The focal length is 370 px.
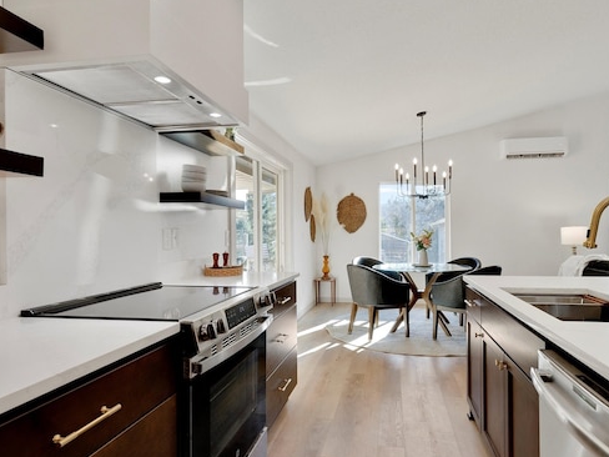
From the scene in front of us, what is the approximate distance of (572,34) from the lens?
10.4 ft

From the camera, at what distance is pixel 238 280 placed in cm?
231

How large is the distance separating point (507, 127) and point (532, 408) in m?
5.68

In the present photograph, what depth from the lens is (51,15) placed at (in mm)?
1322

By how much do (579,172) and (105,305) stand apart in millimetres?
6490

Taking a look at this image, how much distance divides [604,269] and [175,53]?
4.30m

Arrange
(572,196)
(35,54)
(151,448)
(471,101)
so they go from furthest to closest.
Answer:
(572,196) → (471,101) → (35,54) → (151,448)

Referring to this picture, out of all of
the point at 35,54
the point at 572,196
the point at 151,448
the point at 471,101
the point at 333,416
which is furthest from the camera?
the point at 572,196

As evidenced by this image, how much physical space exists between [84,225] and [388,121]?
3831 millimetres

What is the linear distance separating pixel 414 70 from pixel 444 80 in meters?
0.56

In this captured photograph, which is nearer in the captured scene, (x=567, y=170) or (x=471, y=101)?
(x=471, y=101)

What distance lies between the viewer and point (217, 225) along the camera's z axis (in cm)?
284

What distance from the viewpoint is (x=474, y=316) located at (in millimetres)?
2051

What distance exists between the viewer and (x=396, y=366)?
10.5ft

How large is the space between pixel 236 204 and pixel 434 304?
2.55m

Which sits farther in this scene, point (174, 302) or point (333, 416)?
point (333, 416)

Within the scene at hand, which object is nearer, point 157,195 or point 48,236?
point 48,236

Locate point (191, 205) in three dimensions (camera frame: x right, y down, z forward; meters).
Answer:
(-0.70, -0.14, 2.41)

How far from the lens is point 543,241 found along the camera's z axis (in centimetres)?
555

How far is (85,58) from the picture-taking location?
4.21 ft

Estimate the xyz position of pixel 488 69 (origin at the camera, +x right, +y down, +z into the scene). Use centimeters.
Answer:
(182, -157, 357)

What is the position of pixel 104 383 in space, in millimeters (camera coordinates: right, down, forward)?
(-458, 360, 891)

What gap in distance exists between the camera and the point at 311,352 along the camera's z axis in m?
3.62
